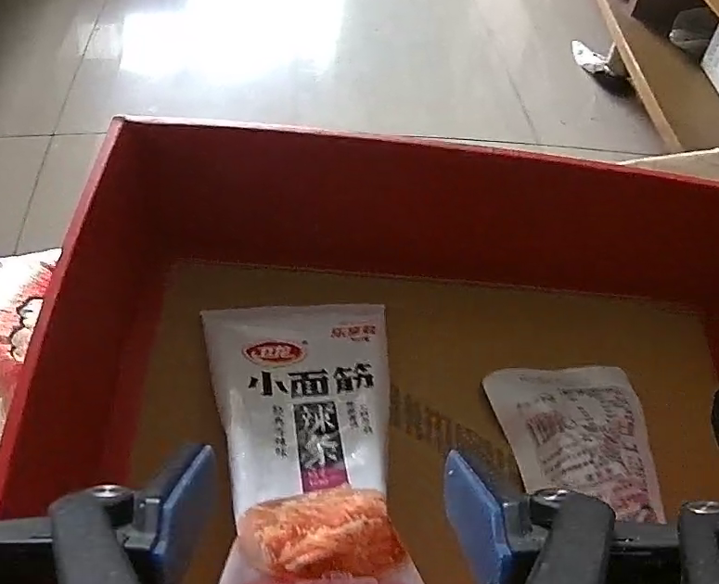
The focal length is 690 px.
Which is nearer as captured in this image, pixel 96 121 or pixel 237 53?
pixel 96 121

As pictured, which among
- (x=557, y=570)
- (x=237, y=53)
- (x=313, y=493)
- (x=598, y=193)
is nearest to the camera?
(x=557, y=570)

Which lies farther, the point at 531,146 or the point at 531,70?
the point at 531,70

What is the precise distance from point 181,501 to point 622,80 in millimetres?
962

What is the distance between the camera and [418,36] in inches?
36.32

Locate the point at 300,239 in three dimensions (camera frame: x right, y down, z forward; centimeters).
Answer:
(-2.3, -2.0, 26.9)

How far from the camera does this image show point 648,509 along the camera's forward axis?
8.42 inches

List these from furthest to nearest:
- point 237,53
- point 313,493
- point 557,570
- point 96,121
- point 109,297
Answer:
point 237,53 > point 96,121 > point 109,297 > point 313,493 > point 557,570

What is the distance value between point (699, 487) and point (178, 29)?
2.801ft

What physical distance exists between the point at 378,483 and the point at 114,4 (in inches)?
36.34

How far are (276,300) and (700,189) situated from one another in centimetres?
17.5

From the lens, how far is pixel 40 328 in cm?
17.5

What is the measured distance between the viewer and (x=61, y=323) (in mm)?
186

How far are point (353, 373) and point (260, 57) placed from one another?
0.71 meters

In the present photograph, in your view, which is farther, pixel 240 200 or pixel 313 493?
pixel 240 200

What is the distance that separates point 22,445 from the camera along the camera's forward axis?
159 millimetres

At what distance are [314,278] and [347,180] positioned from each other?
0.05 m

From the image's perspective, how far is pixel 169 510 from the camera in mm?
102

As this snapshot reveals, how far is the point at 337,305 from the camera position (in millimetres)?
265

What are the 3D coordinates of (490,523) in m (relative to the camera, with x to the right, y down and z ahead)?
(0.021, 0.036, 0.102)

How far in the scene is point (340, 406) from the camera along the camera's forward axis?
22.5 centimetres

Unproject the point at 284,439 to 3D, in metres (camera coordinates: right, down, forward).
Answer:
(-0.023, 0.046, 0.212)

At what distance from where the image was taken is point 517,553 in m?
0.09
